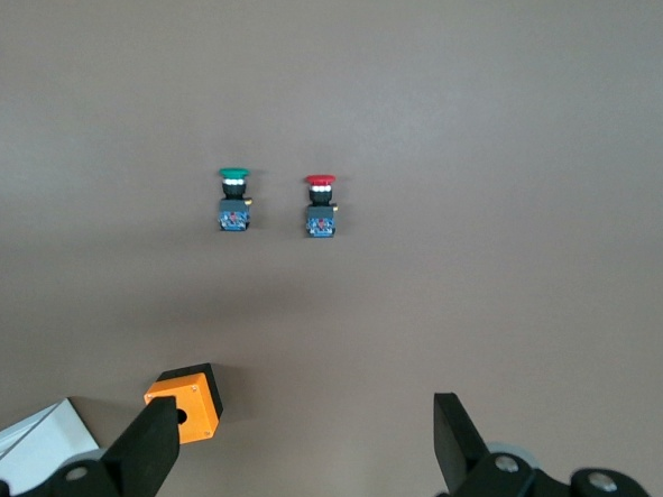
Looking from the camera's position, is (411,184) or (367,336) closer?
(411,184)

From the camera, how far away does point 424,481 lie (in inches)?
25.95

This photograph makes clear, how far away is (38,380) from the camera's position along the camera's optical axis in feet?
2.02

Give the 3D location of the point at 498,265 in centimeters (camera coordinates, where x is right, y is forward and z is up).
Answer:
(23.0, 59.5, -2.3)

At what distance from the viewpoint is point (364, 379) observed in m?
0.62

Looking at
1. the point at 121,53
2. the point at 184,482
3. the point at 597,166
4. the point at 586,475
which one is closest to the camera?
the point at 586,475

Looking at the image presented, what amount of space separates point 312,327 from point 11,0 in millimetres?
552

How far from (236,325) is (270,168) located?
0.22 m

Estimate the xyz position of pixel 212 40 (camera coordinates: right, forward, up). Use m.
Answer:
(-0.147, 0.533, 0.257)

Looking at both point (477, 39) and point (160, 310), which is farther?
point (160, 310)

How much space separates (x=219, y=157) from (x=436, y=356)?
406mm

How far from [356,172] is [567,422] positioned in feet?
1.60

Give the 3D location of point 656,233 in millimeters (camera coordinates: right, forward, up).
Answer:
(449, 590, 20)

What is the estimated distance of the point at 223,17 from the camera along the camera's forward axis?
52.8cm

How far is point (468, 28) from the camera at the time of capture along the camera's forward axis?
535 millimetres

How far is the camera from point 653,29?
538 millimetres

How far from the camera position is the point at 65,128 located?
55.1 centimetres

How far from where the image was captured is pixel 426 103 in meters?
0.55

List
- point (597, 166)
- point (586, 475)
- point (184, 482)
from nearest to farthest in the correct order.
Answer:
point (586, 475), point (597, 166), point (184, 482)

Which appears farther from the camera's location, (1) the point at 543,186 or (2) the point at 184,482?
(2) the point at 184,482

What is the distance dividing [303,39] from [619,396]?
2.209 feet

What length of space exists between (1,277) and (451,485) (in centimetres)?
66.6

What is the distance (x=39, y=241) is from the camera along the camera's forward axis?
0.58 m
